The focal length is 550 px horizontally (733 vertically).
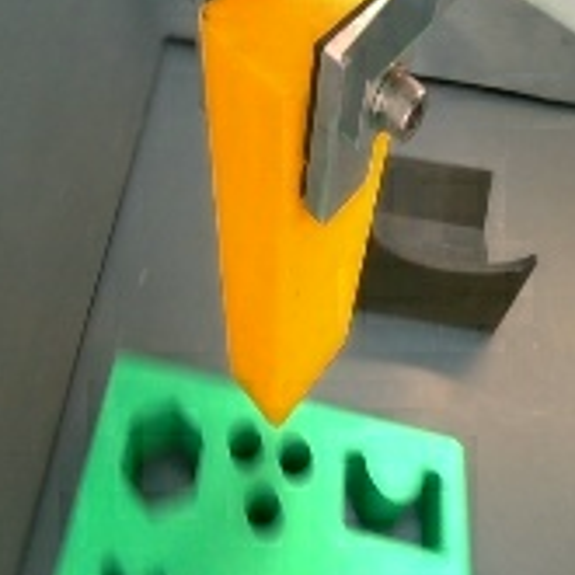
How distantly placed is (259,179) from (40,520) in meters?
0.301

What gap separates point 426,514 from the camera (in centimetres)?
36.8

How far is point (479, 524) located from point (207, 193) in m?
0.293

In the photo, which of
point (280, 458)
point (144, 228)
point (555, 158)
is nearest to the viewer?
point (280, 458)

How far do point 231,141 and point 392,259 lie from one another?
0.936 ft

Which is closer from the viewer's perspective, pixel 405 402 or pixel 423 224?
pixel 405 402

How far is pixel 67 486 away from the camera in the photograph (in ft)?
1.206

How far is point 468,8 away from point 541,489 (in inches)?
14.20

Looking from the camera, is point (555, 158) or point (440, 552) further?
point (555, 158)

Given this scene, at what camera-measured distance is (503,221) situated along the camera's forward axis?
1.685 feet

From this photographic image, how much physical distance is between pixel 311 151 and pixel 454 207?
15.53 inches

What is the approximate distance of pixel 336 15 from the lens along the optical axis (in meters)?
0.125

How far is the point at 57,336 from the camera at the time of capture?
39.1 centimetres

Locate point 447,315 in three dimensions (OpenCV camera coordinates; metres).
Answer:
(0.127, 0.016, 0.449)

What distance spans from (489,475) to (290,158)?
1.110 feet

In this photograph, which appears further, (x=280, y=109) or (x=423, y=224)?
(x=423, y=224)

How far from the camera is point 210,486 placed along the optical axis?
1.087ft

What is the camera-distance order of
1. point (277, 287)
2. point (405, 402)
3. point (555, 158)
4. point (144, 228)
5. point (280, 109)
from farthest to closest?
point (555, 158) → point (144, 228) → point (405, 402) → point (277, 287) → point (280, 109)

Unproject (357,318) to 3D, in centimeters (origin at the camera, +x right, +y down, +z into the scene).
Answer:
(5.6, 1.9, 45.2)

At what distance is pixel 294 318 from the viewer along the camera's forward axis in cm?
18.4

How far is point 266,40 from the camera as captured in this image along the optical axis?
119 millimetres

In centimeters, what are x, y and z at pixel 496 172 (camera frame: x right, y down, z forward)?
(20.1, -8.4, 53.9)

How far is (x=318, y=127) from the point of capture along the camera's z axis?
0.390 feet
